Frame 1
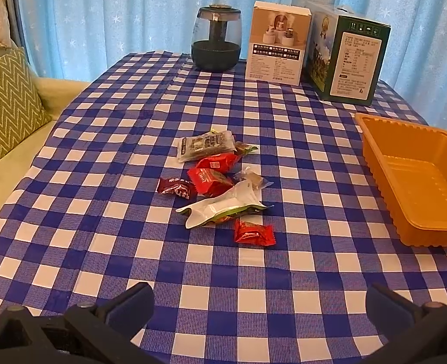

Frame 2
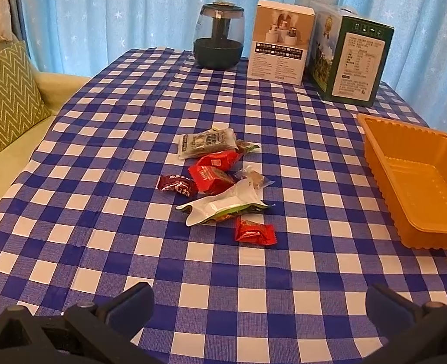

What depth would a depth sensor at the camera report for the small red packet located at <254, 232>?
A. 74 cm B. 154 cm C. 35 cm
C. 35 cm
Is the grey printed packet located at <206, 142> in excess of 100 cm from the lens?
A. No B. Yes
A. No
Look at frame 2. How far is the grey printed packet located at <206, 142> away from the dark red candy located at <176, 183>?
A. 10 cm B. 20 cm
A. 10 cm
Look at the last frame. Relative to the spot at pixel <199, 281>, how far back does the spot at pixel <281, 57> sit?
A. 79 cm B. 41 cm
B. 41 cm
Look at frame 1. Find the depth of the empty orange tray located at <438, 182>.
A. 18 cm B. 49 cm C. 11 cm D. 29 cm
B. 49 cm
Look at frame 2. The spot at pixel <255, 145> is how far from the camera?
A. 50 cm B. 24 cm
A. 50 cm
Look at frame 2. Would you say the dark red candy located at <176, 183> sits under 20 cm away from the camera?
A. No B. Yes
A. No
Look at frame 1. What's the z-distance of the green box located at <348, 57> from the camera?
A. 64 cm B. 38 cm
A. 64 cm
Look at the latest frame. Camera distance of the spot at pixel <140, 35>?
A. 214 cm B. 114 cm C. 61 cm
B. 114 cm
